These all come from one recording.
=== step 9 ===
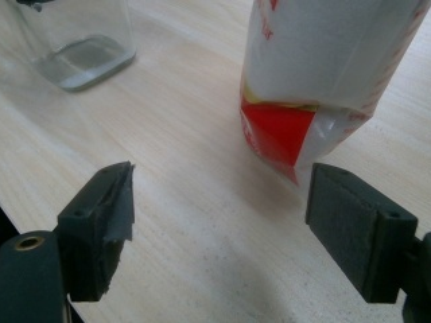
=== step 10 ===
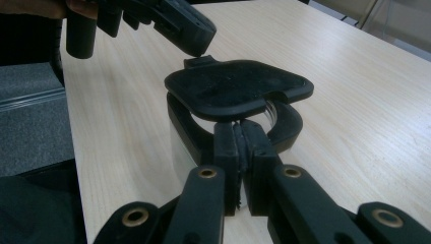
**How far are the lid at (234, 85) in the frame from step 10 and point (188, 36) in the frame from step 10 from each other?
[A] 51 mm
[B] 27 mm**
[A]

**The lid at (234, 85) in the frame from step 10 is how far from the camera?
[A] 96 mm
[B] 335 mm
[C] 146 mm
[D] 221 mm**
[C]

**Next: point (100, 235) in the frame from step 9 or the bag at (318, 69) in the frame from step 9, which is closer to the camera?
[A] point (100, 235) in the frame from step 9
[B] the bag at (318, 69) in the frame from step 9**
[A]

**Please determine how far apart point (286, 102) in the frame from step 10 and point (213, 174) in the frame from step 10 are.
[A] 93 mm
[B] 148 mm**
[A]

